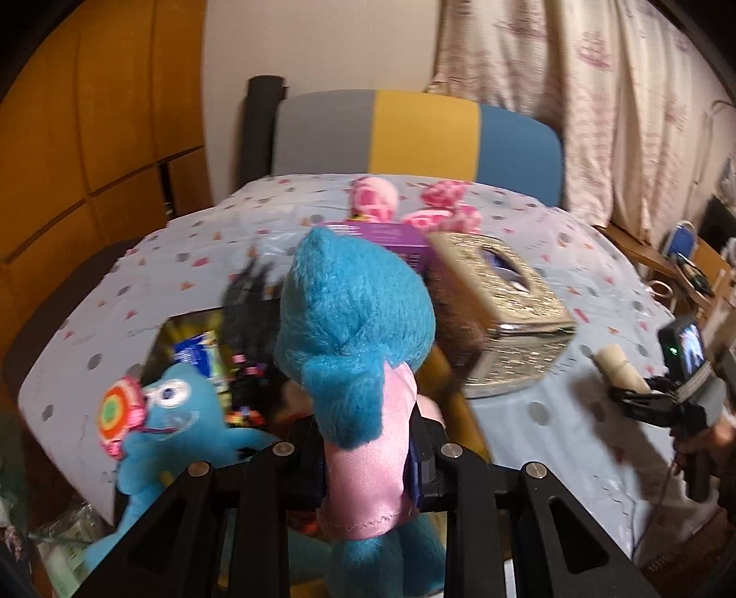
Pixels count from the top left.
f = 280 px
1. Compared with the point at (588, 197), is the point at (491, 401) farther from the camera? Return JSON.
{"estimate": false}
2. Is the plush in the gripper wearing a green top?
No, the top on the plush in the gripper is pink.
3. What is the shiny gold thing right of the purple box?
A tissue box
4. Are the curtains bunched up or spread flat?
The curtains are bunched up in folds.
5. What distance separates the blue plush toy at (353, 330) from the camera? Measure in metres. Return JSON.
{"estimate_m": 0.09}
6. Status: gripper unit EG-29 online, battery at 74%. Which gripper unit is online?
EG-29
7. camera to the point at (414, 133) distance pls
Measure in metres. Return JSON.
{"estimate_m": 0.81}
